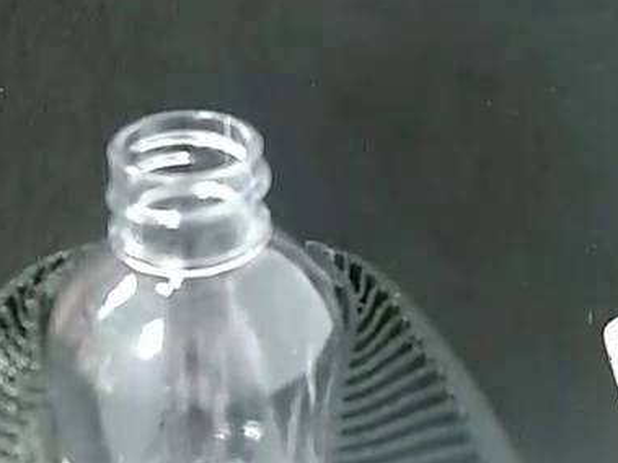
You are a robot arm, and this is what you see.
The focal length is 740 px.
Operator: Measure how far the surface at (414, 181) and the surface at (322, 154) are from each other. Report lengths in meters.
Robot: 0.039 m.
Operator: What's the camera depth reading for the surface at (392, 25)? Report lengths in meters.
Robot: 0.290 m.
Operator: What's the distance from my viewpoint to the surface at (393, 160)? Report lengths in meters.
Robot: 0.289 m.
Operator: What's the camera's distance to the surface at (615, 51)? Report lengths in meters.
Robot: 0.312 m.
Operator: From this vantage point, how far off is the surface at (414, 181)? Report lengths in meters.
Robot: 0.291 m.
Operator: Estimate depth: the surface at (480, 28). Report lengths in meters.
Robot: 0.300 m.
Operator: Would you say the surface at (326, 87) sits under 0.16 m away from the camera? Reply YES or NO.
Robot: NO.
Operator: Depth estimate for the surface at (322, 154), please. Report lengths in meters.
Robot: 0.281 m.
